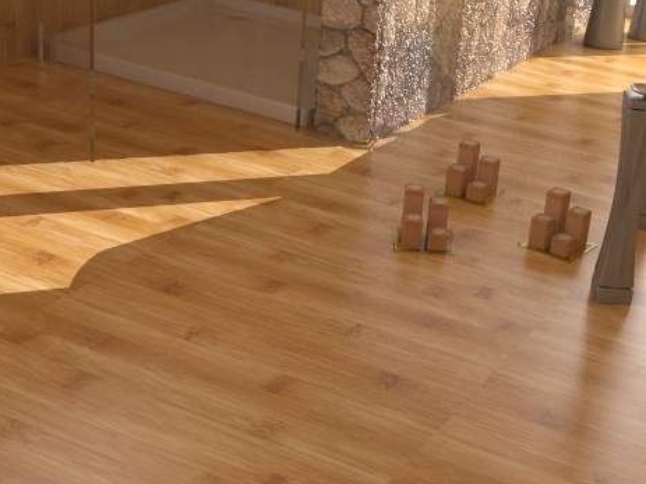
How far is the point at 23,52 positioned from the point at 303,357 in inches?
78.0

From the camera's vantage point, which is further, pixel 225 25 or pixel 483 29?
pixel 225 25

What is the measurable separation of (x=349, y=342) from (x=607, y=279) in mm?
600

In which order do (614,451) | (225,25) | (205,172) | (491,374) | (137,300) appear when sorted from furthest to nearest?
1. (225,25)
2. (205,172)
3. (137,300)
4. (491,374)
5. (614,451)

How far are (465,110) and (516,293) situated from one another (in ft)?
3.99

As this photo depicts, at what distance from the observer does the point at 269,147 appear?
3368 mm

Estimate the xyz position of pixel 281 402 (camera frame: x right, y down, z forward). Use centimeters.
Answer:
(-7, 28, 221)

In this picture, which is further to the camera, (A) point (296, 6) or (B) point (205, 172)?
(A) point (296, 6)

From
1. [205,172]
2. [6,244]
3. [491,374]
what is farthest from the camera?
[205,172]

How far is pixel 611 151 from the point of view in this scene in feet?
11.6

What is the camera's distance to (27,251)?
2.70m

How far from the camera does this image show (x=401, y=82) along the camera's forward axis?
3.42 meters

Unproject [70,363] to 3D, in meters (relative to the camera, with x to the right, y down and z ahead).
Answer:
(-0.46, 0.22, 2.29)

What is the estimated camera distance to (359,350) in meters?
2.40

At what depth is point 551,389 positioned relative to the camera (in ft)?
7.57

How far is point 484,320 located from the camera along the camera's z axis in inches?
100

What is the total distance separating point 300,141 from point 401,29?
414 mm

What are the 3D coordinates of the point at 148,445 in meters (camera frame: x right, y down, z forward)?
(-0.29, 0.33, 2.07)

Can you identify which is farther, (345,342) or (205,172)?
(205,172)

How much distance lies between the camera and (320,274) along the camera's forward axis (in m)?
2.69

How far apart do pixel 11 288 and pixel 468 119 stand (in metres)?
1.63

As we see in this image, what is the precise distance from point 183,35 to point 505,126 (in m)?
1.23

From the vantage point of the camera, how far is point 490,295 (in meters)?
2.65
